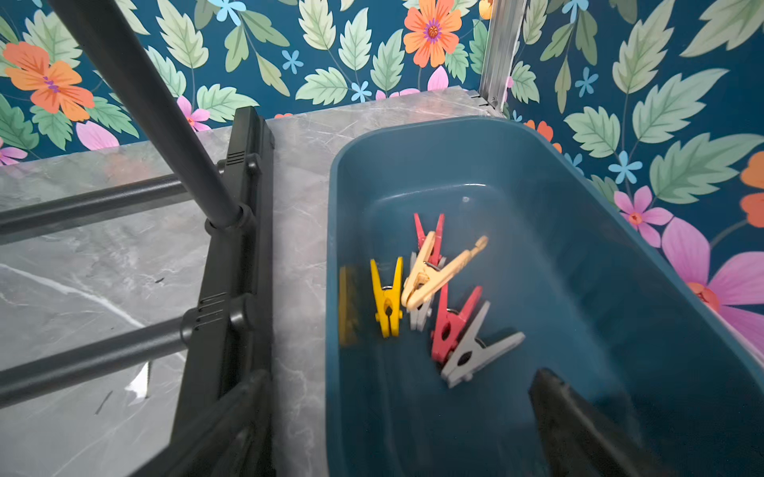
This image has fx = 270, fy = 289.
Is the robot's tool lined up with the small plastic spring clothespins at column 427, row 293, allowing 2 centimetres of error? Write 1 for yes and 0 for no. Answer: 0
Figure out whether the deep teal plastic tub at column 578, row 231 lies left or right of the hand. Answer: right
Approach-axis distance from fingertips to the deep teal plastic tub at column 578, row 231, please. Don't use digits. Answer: eleven centimetres
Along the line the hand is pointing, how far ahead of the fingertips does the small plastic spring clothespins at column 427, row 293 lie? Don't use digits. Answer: nine centimetres
